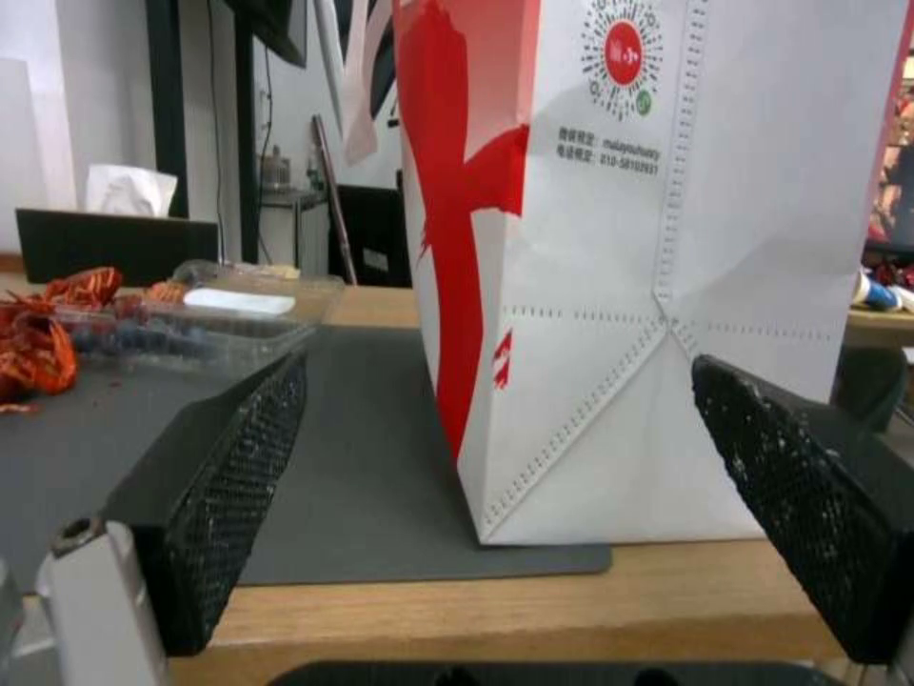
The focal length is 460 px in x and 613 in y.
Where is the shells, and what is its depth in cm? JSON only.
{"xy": [39, 338], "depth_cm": 39.1}
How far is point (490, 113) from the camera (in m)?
0.220
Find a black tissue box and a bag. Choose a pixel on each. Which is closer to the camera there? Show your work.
Black tissue box: pixel (115, 243), depth ≈ 66.3 cm
Bag: pixel (610, 287), depth ≈ 22.4 cm
Comparison: 22.4 < 66.3
Closer: bag
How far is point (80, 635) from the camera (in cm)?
6.1
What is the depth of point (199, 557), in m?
0.076
